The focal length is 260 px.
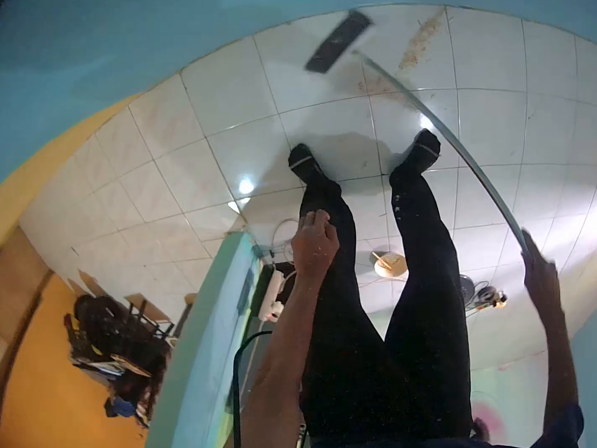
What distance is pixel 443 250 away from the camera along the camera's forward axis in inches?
21.39

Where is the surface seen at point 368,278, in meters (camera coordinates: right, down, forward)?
(0.312, 0.246, 1.124)

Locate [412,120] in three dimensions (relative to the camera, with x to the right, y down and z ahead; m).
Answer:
(0.365, -0.349, 0.748)

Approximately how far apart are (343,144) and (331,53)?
1.067ft

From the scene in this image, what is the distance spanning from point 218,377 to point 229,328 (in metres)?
0.203

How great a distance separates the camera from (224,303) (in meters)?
0.925

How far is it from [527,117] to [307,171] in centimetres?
87.0

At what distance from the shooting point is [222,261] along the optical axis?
1033 mm

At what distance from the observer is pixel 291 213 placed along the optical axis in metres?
1.065

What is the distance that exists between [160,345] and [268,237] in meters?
1.818

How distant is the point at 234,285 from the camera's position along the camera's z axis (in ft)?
3.339

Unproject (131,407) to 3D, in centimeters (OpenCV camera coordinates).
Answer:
(-171.6, 172.9, 167.0)

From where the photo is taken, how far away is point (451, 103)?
681 mm

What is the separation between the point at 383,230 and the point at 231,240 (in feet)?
2.158

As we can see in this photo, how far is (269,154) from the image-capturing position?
0.926 m

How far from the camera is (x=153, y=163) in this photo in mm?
997

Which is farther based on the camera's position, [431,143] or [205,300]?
[205,300]

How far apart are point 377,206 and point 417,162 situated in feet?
0.781

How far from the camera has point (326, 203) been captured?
2.717ft
